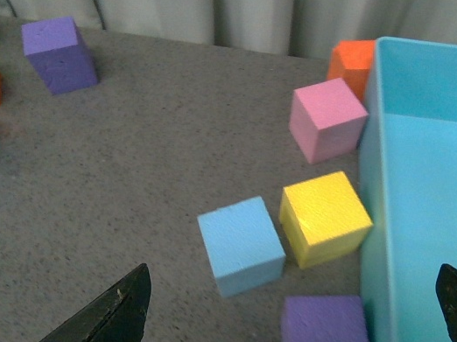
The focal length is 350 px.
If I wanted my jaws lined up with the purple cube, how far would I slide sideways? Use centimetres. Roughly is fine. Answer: 4 centimeters to the right
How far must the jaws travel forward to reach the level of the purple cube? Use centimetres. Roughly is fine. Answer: About 9 centimeters
